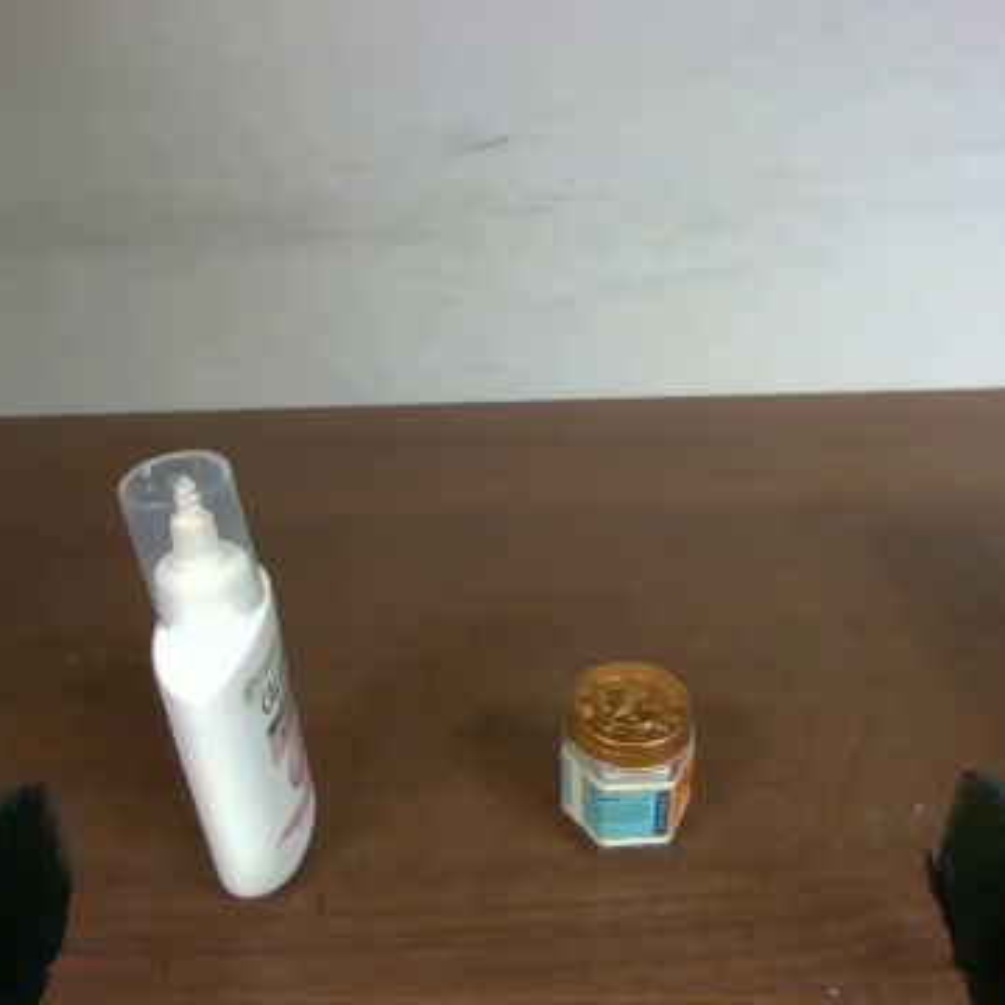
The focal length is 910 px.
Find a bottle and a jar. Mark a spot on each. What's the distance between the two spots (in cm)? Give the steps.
Bottle: pixel (219, 651), depth ≈ 24.0 cm
Jar: pixel (629, 730), depth ≈ 28.1 cm
Gap across the image ≈ 11.8 cm
Depth gap = 28.1 - 24.0 = 4.1 cm
Total distance = √(gap across the image² + depth gap²) = √(11.8² + 4.1²) = 12.5 cm
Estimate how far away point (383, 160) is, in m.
0.548
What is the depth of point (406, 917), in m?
0.282
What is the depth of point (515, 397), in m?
0.629
